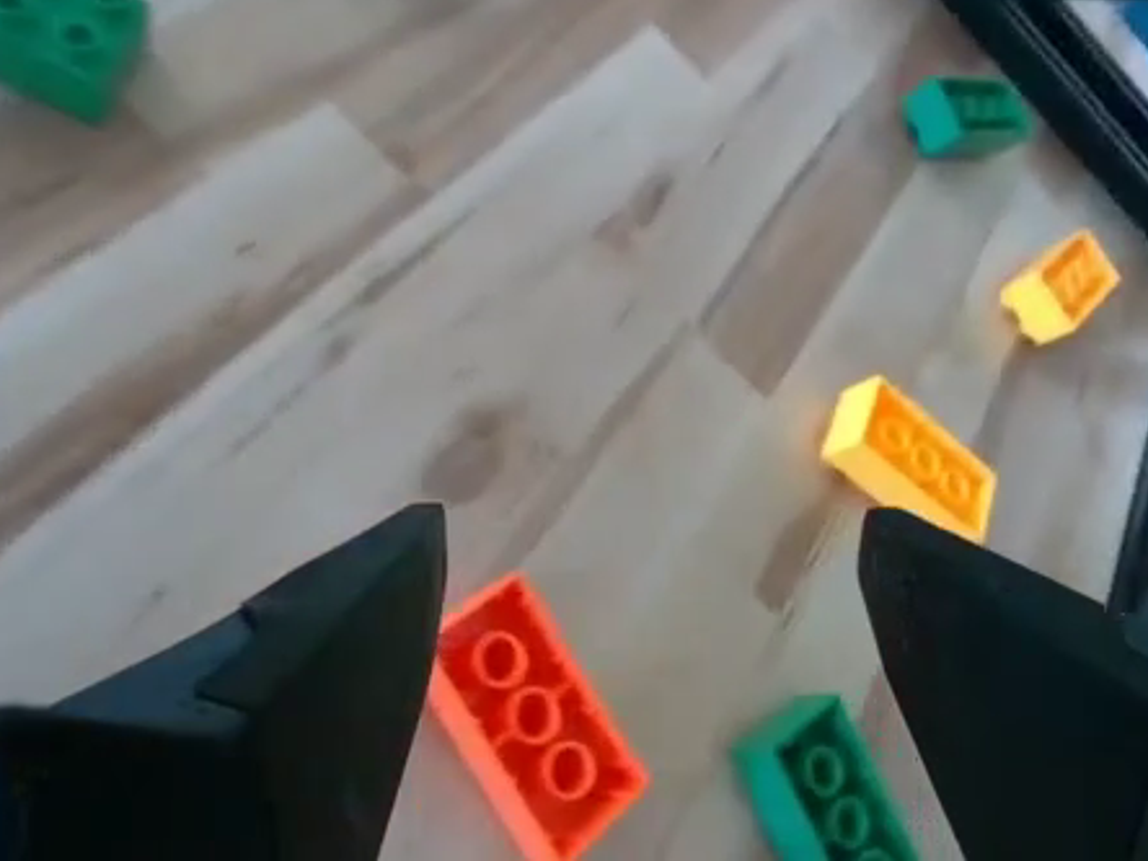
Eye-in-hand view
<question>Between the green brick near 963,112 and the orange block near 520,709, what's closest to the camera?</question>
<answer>orange block</answer>
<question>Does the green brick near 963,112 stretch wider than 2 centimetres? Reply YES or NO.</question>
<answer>YES</answer>
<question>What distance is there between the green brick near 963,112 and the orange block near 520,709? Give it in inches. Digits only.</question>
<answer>13.4</answer>
